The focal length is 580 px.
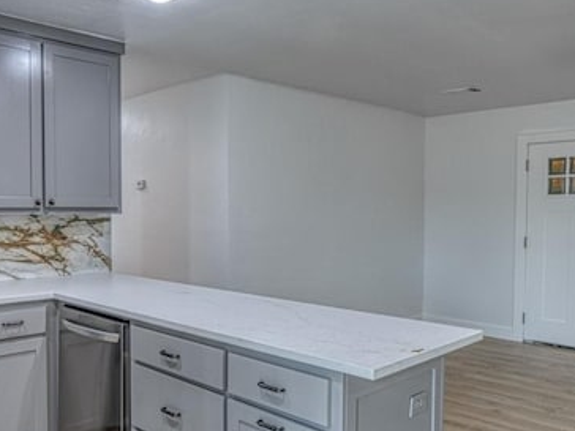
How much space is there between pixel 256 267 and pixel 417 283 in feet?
8.83

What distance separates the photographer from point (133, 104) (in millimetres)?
5090

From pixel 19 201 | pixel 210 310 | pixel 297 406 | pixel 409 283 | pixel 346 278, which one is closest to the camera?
pixel 297 406

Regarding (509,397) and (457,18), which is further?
(509,397)

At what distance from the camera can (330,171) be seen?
17.3ft

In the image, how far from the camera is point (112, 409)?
250 cm

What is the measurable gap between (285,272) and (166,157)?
4.49 feet

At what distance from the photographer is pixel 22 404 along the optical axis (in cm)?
267

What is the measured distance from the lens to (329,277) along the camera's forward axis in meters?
5.24

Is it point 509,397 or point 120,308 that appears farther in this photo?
point 509,397

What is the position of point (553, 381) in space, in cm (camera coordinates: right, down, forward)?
(203, 128, 471)

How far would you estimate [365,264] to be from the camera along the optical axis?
573cm

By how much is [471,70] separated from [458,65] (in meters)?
0.22

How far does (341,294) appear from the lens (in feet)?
17.7

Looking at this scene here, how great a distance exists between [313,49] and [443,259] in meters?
3.58

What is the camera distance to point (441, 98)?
548 centimetres

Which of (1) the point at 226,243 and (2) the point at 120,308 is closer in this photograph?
(2) the point at 120,308

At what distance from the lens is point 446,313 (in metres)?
6.52

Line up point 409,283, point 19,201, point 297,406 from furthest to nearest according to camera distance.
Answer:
point 409,283 > point 19,201 > point 297,406

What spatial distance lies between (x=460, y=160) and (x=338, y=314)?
4498mm

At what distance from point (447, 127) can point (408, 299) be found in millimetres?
1902

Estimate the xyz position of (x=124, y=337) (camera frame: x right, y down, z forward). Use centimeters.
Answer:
(-71, 52, 242)

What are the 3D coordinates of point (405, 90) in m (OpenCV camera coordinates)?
(0.98, -1.06, 5.09)
